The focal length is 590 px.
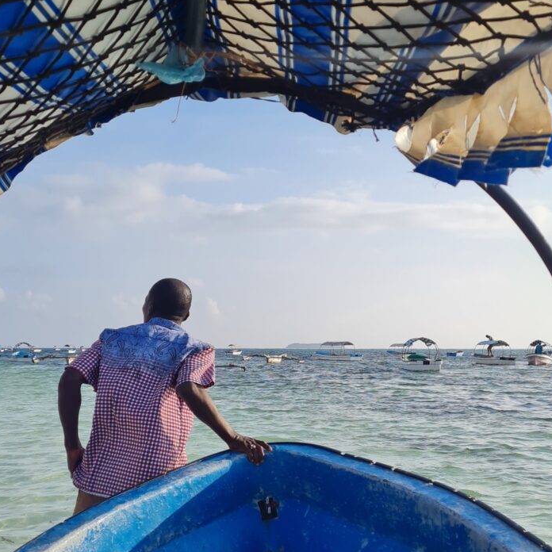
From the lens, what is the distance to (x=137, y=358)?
2784 millimetres

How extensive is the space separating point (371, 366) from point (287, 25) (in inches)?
1848

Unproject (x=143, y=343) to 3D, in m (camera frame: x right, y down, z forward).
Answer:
(-0.63, 0.33, 2.82)

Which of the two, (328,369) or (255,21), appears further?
(328,369)

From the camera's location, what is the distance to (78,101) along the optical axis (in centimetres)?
292

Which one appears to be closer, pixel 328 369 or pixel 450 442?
pixel 450 442

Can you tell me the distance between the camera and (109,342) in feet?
9.42

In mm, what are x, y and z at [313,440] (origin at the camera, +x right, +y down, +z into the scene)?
(806, 3526, 12388)

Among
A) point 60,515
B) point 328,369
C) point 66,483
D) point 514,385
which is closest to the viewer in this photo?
point 60,515

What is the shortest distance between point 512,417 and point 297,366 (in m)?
32.9

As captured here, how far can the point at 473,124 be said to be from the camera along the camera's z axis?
7.91ft

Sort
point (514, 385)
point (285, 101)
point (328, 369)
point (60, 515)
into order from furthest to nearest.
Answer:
point (328, 369)
point (514, 385)
point (60, 515)
point (285, 101)

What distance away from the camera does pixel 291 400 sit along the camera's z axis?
20833mm

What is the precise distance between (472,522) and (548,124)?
1442mm

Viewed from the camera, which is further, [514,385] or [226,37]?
[514,385]

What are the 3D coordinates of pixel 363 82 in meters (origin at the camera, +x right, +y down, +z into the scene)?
(0.40, -0.87, 2.75)

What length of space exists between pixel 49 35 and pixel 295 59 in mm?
1048

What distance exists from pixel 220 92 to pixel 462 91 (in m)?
1.32

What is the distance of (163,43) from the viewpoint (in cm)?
284

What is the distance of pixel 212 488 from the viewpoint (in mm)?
2561

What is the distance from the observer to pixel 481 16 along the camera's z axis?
210cm

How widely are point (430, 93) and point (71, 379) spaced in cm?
215

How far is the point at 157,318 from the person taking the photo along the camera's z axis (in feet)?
9.83
